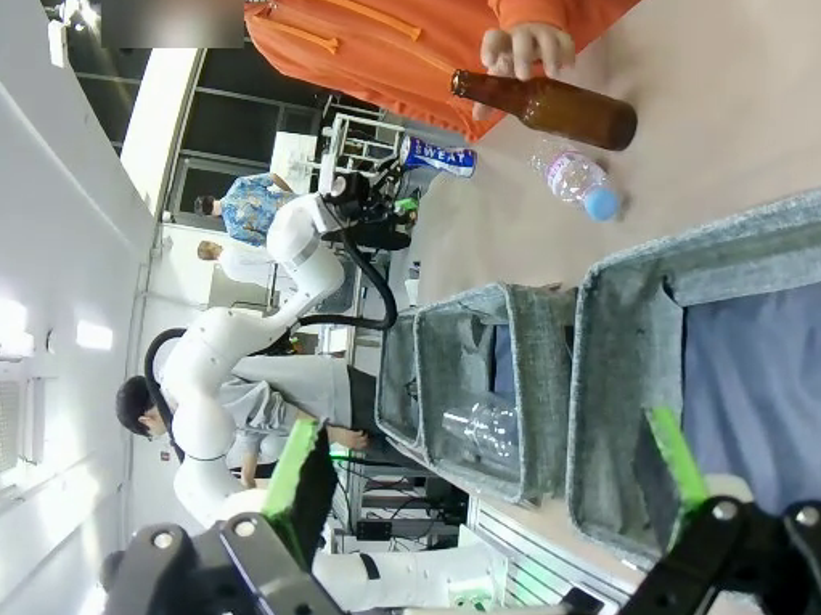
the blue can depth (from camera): 1033 millimeters
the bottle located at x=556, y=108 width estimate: 51 millimeters
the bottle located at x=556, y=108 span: 191 millimeters
